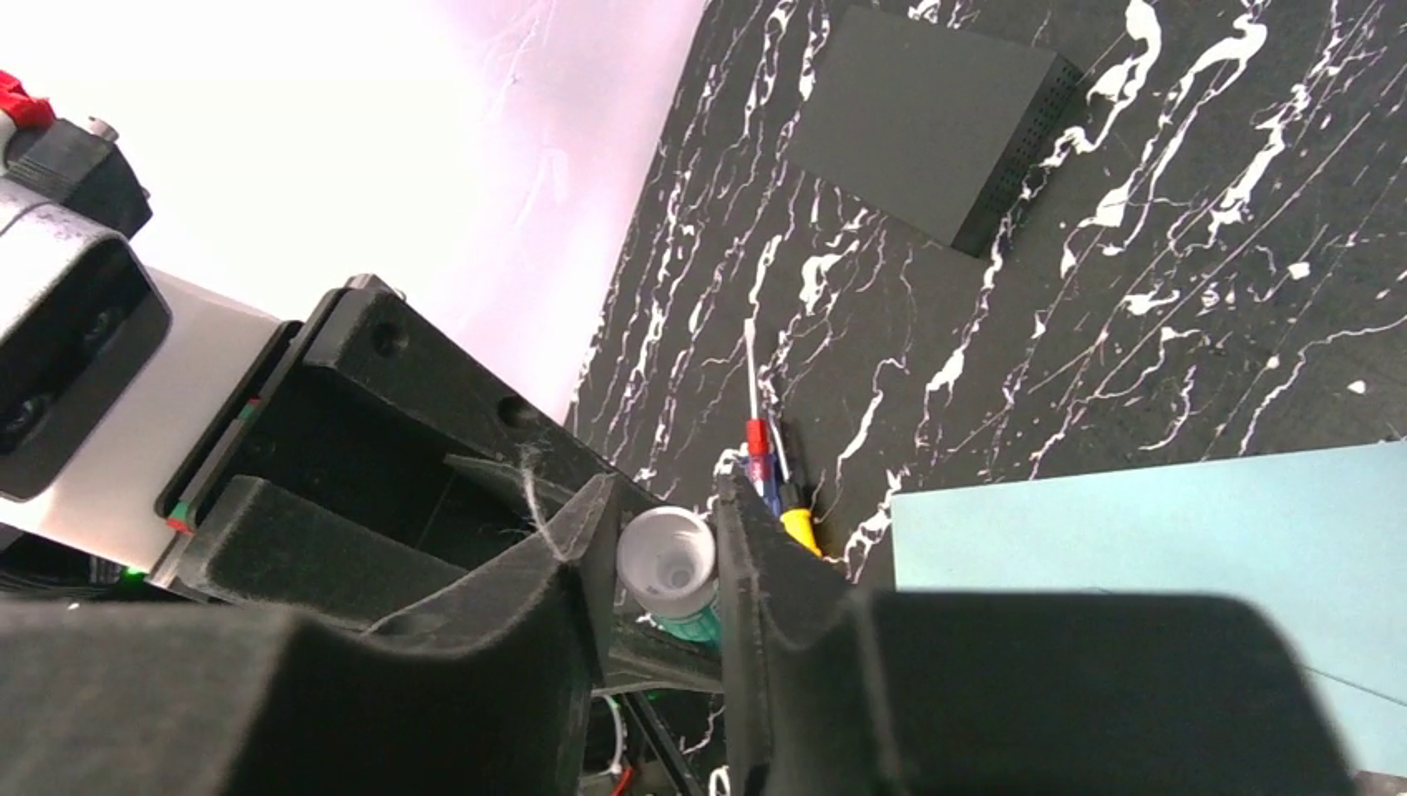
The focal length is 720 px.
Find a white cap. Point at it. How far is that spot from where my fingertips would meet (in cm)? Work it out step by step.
Where the fingertips would meet: at (666, 490), depth ≈ 14.9 cm
White cap: at (666, 551), depth ≈ 14.3 cm
Forward = object depth - fingertip depth = 14.3 - 14.9 = -0.6 cm
Right of the fingertips ≈ 0.0 cm
Down from the fingertips ≈ 1.1 cm
Straight-line distance = sqrt(forward^2 + right^2 + down^2) = sqrt((-0.6)^2 + 0.0^2 + 1.1^2) = 1.3 cm
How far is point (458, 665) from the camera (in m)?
0.043
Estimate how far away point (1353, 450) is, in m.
0.255
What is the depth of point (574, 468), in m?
0.173
